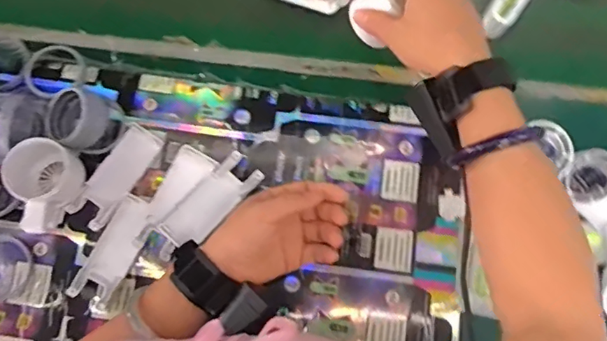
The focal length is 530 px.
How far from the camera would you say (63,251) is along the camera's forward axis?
50.5 cm

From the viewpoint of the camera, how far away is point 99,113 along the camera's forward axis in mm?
513

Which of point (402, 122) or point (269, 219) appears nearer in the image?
point (269, 219)

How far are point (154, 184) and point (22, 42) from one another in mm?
218

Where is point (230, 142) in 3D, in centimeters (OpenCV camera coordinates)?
(-7.4, -2.9, 53.1)

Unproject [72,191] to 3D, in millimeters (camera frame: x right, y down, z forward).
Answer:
(-221, 20, 503)

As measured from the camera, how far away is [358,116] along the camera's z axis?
0.533 metres

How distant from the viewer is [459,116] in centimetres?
38.1

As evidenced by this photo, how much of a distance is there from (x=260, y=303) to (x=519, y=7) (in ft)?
1.270

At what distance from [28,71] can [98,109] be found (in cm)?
9.4

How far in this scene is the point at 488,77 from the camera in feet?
1.220

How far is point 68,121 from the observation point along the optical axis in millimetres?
528

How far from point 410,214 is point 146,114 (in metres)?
0.282

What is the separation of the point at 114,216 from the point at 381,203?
0.845ft

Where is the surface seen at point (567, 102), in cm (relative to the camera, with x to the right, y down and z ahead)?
(26.9, -7.0, 53.6)

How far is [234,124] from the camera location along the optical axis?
533 millimetres

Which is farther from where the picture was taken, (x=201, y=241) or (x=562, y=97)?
(x=562, y=97)

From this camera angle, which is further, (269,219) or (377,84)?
(377,84)

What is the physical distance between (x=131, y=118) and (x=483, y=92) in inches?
13.39

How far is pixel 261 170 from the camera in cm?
52.3

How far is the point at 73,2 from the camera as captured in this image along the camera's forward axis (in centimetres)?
73.6
